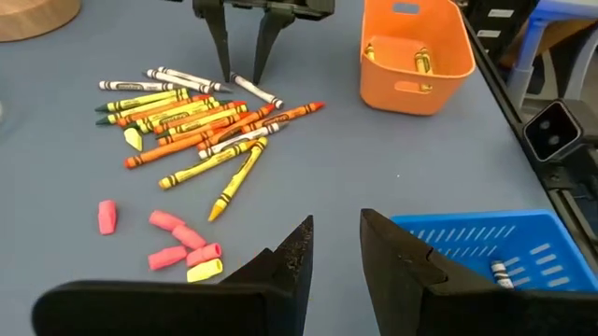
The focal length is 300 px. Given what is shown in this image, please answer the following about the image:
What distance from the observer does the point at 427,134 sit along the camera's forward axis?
306 millimetres

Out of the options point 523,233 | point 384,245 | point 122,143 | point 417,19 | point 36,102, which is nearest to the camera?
point 384,245

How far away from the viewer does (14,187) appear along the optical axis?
0.25 meters

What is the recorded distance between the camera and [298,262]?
6.6 centimetres

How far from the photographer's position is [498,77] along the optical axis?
365 mm

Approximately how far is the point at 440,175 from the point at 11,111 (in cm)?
42.1

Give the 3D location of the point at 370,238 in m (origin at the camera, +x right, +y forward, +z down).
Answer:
(0.020, 0.088, 0.020)

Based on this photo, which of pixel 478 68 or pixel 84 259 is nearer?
pixel 84 259

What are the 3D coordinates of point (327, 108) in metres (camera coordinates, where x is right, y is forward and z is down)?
(0.027, 0.320, -0.066)

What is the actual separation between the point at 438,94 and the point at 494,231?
0.14 meters

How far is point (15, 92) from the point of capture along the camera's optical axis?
0.31m

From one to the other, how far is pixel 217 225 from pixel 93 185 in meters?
0.12

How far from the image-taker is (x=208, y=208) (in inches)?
9.71

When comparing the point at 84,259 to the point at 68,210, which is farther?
the point at 68,210

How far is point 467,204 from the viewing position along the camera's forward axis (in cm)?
26.1

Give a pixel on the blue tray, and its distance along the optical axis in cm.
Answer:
[486, 246], 21.4 cm

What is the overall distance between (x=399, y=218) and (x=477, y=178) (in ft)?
0.46

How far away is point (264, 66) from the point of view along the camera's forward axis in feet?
1.07
